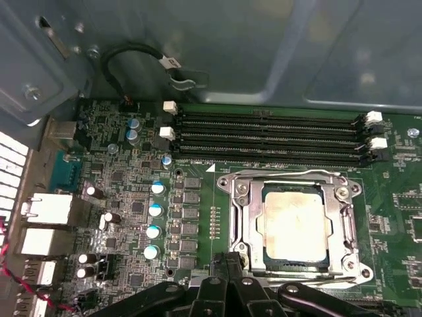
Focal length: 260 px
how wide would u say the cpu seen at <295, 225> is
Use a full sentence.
For the cpu seen at <295, 225>, the width is 4.4cm.

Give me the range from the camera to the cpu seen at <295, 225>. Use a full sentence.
From the look of it, the cpu seen at <295, 225> is 16.9cm from the camera.

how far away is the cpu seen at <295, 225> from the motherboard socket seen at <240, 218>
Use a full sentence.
The straight-line distance between the motherboard socket seen at <240, 218> and the cpu seen at <295, 225> is 3.5cm.

